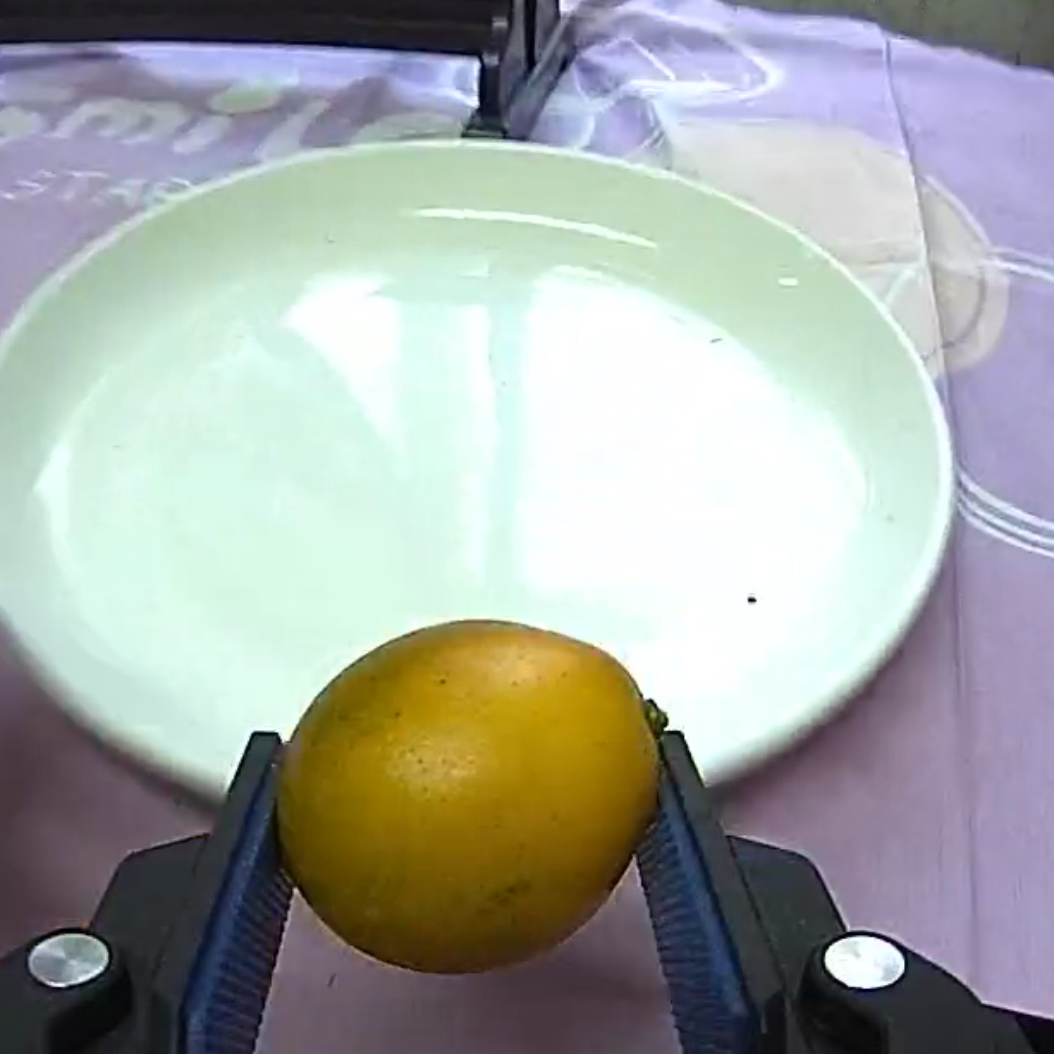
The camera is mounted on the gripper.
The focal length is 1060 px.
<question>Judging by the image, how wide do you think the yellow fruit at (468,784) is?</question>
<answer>38 mm</answer>
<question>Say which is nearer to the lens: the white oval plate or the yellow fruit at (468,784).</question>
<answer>the yellow fruit</answer>
